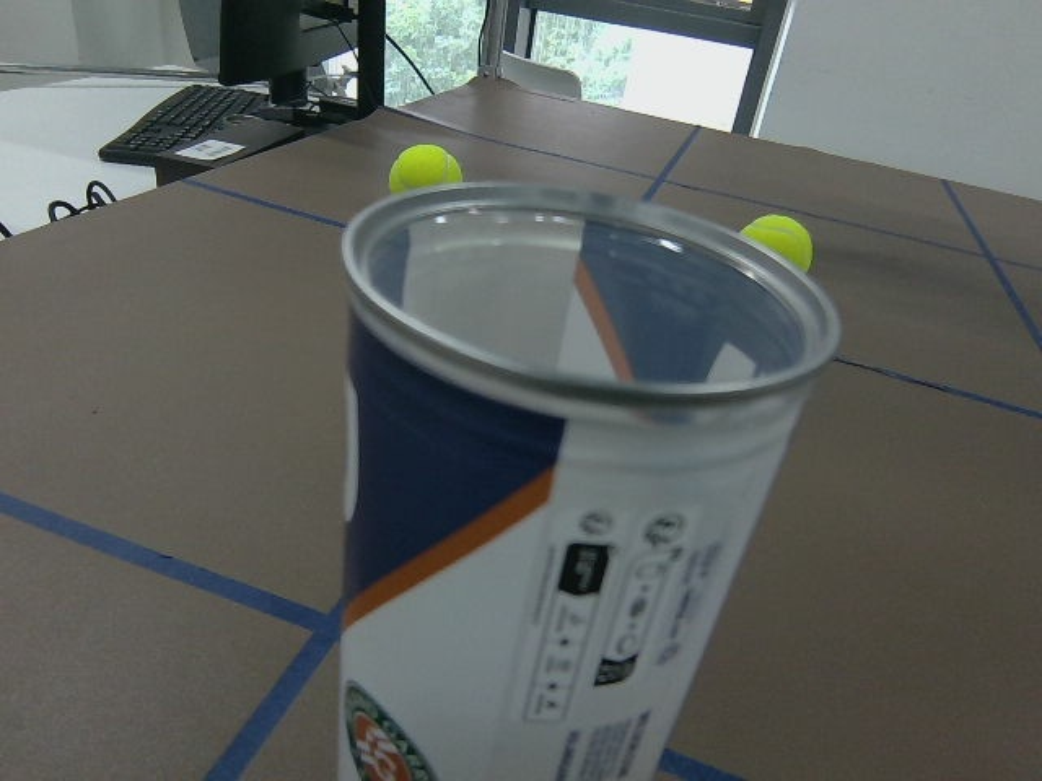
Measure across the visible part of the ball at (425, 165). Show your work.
Physical size ≈ 6.4 cm
Edges: (390, 172), (457, 159)
Size in the image = √((457 - 390)² + (172 - 159)²) = 68 px
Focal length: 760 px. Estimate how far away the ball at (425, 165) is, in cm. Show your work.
Depth = focal length · physical size / size in the image = 760 · 6.4 / 68 = 71.5 cm
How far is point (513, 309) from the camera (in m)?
0.156
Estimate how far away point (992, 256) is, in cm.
90.1
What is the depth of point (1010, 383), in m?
0.607
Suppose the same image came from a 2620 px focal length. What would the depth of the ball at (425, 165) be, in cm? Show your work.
Depth = focal length · physical size / size in the image = 2620 · 6.4 / 68 = 246.6 cm
